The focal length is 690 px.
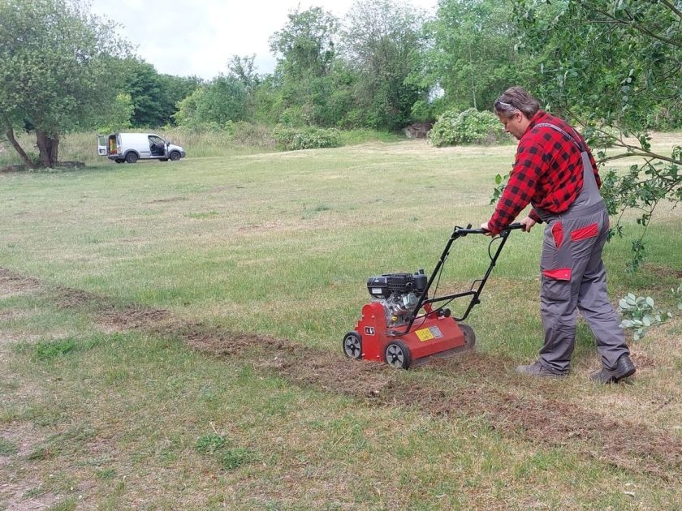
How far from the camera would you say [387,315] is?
565 centimetres

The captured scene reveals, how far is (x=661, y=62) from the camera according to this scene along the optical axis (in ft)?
20.1

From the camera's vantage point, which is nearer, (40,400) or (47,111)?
(40,400)

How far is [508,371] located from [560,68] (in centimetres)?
298

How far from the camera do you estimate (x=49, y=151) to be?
3628 centimetres

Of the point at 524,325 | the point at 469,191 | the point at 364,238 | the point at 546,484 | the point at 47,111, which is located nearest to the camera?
the point at 546,484

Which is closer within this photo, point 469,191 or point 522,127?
point 522,127

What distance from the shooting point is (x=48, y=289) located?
29.9 ft

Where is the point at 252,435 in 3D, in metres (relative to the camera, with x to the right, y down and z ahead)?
(-0.57, 1.15, 4.42)

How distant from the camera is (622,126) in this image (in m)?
7.26

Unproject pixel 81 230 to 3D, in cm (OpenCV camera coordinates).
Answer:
(-560, -53, 1486)

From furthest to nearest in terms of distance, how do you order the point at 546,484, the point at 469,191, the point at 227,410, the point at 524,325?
the point at 469,191, the point at 524,325, the point at 227,410, the point at 546,484

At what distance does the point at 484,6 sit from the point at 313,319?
55.9m

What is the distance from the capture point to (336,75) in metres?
63.8

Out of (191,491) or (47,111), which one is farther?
(47,111)

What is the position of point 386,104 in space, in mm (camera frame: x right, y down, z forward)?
(3964, -13086, 59500)

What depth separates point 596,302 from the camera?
16.6 ft

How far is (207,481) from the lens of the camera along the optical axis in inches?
152

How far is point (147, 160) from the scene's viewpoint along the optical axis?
4194 cm

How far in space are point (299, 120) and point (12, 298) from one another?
171ft

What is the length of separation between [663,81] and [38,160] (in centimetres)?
3640

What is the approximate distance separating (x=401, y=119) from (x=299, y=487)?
5805cm

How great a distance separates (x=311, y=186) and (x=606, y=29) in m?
16.9
